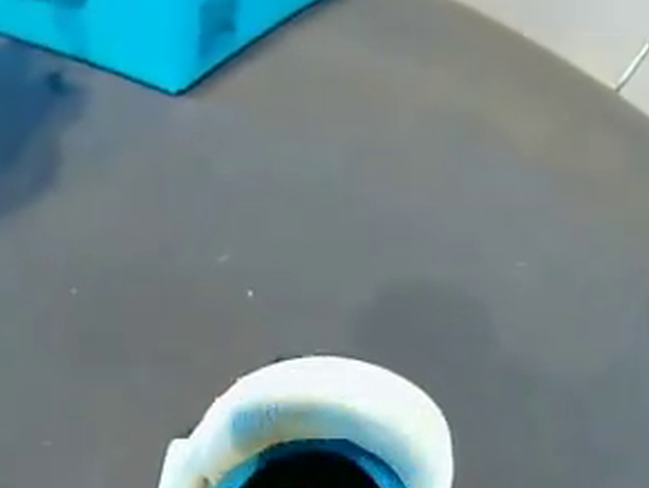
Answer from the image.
(1) Is the spot at (x=204, y=269) farther from the camera than the spot at (x=437, y=227), or is it the other way around?
Solution: spot at (x=437, y=227)
(2) What distance is the spot at (x=386, y=139) from the camera at, in millimetres? Number only.
Solution: 292
(3) Please compute the straight-line distance between the spot at (x=437, y=227) and the spot at (x=386, y=139). (Unit: millimetres) Number only.
Solution: 70
(4) Find out if the spot at (x=567, y=186) is farther than 200 mm from the camera
Solution: yep
(5) Is the gap between the camera and the spot at (x=574, y=366) smaller than 90 mm?
Solution: nope
